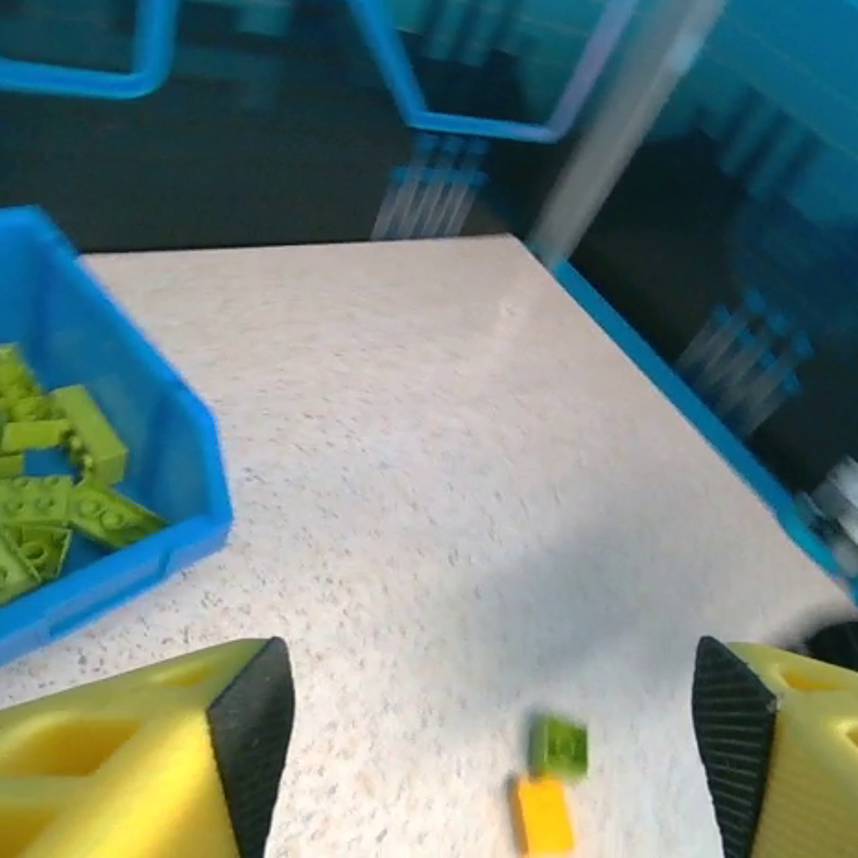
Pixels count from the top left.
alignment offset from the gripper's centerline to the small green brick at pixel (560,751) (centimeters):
right 4.3; down 32.2
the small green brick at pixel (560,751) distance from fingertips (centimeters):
40.3
